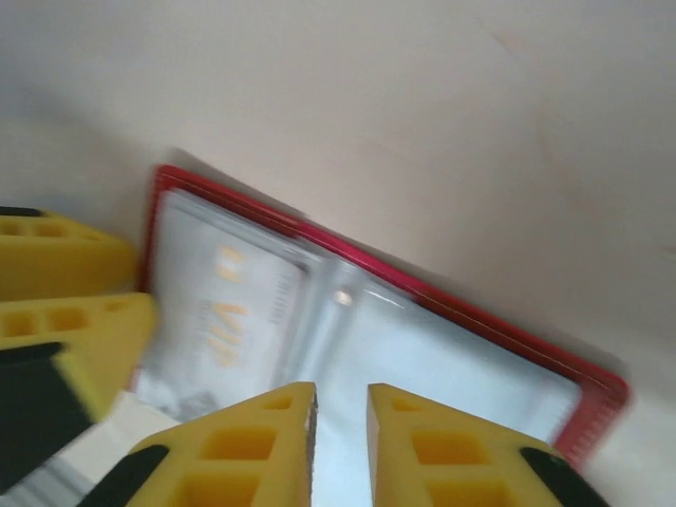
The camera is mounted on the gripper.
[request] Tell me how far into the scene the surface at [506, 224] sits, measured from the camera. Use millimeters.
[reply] 108 mm
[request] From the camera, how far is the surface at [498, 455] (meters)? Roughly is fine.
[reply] 0.06 m
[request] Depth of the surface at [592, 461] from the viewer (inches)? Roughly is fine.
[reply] 4 in
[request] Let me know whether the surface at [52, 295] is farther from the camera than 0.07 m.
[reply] Yes
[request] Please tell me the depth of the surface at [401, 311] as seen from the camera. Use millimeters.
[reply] 126 mm
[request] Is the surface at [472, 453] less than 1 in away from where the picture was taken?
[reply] No
